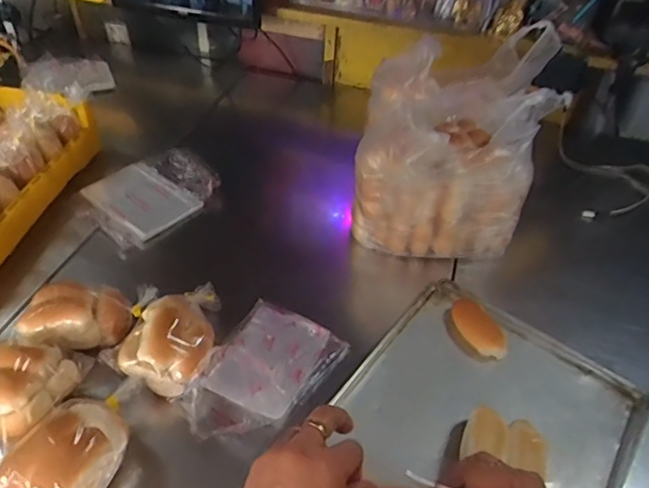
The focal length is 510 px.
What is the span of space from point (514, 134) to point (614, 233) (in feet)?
1.13

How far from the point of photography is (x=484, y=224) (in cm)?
82.7

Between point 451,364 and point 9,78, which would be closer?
point 451,364

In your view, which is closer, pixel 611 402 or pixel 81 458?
pixel 81 458

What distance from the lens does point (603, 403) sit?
69.4 cm

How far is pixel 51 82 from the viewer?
1.28 metres

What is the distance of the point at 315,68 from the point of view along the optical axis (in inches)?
55.09

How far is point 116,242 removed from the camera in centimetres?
87.3

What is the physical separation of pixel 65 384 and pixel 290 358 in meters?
0.28

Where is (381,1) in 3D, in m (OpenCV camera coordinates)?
(0.135, -0.573, 1.212)

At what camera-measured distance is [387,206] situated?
2.653 ft

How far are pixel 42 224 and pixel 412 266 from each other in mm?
647

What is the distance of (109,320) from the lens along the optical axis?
0.70m

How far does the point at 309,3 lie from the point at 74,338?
3.005 ft

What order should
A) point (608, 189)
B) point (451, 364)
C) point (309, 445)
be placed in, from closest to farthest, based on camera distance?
point (309, 445) → point (451, 364) → point (608, 189)

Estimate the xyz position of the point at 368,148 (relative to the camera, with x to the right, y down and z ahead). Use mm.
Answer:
(66, -145, 782)

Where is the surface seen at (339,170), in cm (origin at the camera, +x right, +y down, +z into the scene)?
(3.8, -18.9, 132.6)

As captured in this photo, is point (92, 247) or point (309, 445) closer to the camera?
point (309, 445)

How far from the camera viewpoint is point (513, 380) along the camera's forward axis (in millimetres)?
706

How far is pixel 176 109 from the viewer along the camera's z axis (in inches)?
57.05

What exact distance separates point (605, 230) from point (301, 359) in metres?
0.65

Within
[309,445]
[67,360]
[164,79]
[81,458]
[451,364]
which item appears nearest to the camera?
[309,445]

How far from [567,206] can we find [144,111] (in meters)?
1.16
